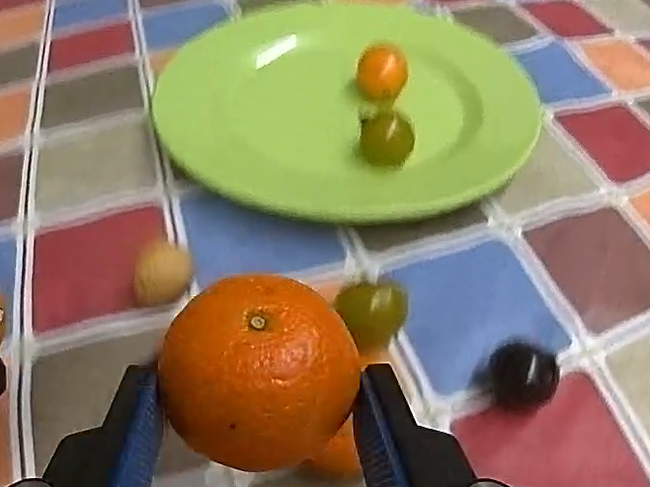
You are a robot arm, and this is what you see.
If the small orange fruit at 257,366 started tipping sideways toward the green tomato at 372,309, which side of the small orange fruit at 257,366, left or right as the camera sees it, would need a brace? Answer: right
If the image's left-right axis were kept as is, which side of the green tomato at 372,309 would the small orange fruit at 257,366 be on: right or left? Answer: left
Suppose the green tomato at 372,309 and the small orange fruit at 257,366 were aligned directly in front of the lens, one behind the other. Which would hide the other, the small orange fruit at 257,366 or the green tomato at 372,309? Answer: the small orange fruit
